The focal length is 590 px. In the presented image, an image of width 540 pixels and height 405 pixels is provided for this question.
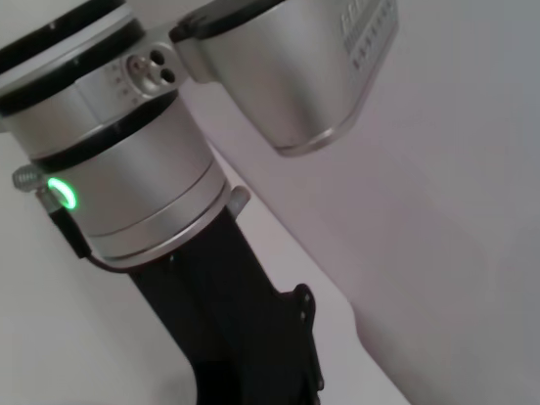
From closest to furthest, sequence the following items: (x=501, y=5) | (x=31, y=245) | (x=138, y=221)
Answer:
(x=138, y=221) → (x=501, y=5) → (x=31, y=245)

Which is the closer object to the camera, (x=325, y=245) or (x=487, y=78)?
(x=487, y=78)

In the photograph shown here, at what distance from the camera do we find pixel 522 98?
0.403 meters

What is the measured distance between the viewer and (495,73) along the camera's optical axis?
41.9cm

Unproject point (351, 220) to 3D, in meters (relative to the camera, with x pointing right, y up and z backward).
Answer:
(0.079, -0.018, -0.575)

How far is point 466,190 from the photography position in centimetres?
45.8

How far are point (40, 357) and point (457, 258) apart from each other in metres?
0.342

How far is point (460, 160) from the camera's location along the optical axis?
1.499ft

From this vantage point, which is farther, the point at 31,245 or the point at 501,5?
the point at 31,245

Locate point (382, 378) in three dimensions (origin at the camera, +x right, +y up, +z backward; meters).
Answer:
(0.099, -0.156, -0.533)

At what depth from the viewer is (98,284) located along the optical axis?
1.806ft

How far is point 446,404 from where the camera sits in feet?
1.679

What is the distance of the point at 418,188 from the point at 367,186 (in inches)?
2.36

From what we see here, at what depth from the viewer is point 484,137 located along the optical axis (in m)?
0.434

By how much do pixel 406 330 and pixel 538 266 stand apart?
0.495 feet

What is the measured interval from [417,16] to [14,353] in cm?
41.4

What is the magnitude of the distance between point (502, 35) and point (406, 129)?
111 mm

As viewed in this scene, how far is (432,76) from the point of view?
0.465 metres

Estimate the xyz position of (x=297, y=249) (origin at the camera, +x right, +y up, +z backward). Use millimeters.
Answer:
(31, -52, -651)

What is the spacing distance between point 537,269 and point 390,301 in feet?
0.507

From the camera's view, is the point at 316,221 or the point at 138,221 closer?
the point at 138,221

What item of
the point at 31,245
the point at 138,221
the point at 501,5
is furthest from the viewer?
the point at 31,245

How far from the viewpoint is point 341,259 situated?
1.967 feet
